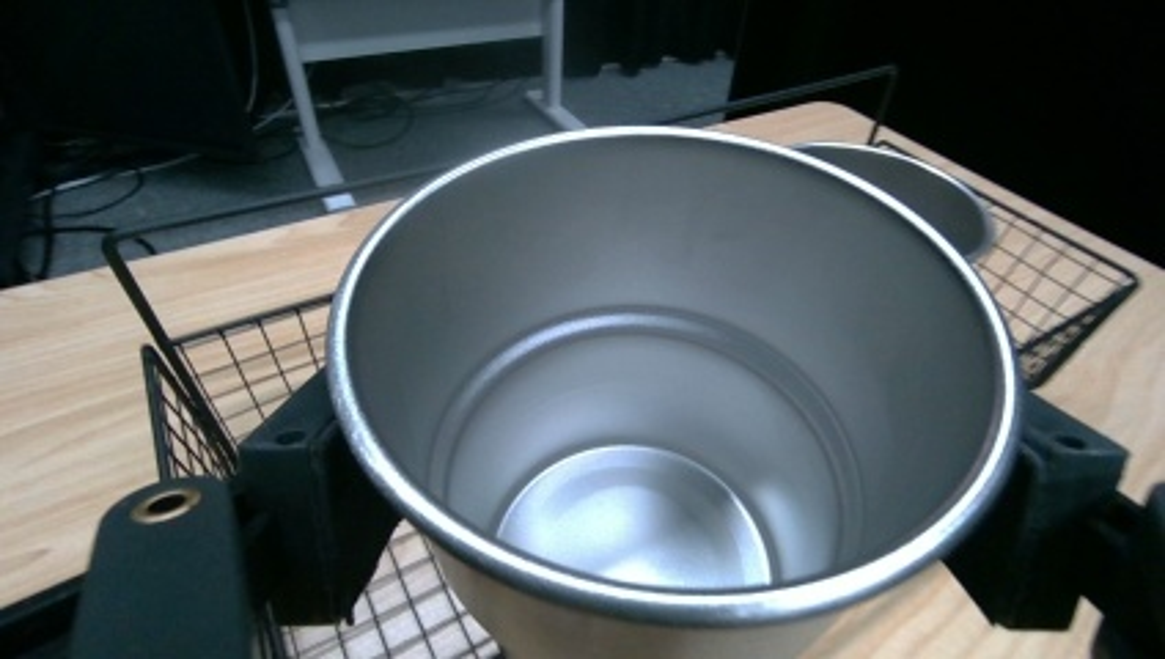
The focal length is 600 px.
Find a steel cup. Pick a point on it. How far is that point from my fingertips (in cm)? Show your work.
Where the fingertips would meet: pixel (636, 363), depth ≈ 11.2 cm
Steel cup: pixel (674, 399), depth ≈ 11.6 cm
Forward = object depth − fingertip depth = 11.6 − 11.2 = 0.4 cm
Right of the fingertips ≈ 0.8 cm
Down from the fingertips ≈ 0.7 cm
Straight-line distance = √(forward² + right² + down²) = √(0.4² + 0.8² + 0.7²) = 1.1 cm
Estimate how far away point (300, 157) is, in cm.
164.0
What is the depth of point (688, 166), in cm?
9.0
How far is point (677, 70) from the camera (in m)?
2.231
